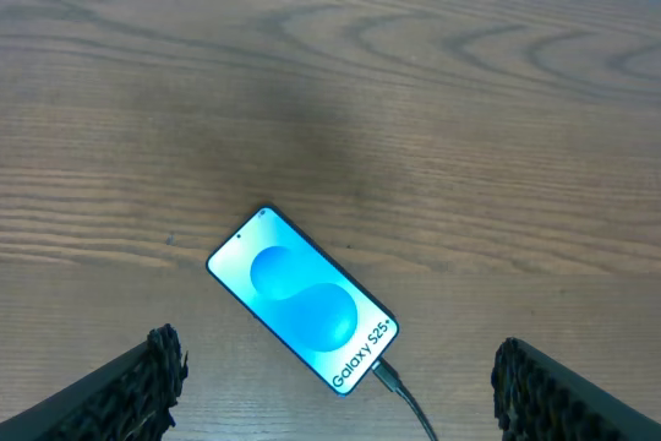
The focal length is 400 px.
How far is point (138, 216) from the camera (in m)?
0.34
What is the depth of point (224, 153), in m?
0.36
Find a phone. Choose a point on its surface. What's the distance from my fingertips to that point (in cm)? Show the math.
Where the fingertips would meet: at (334, 361), depth ~ 9.5 cm
Phone: at (323, 314), depth ~ 32.4 cm
Ahead = object depth - fingertip depth = 32.4 - 9.5 = 22.9 cm
Right of the fingertips ~ -1.1 cm
Down from the fingertips ~ 4.2 cm
Distance = sqrt(ahead**2 + right**2 + down**2) = sqrt(22.9**2 + (-1.1)**2 + 4.2**2) = 23.3 cm
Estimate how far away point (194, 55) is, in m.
0.39
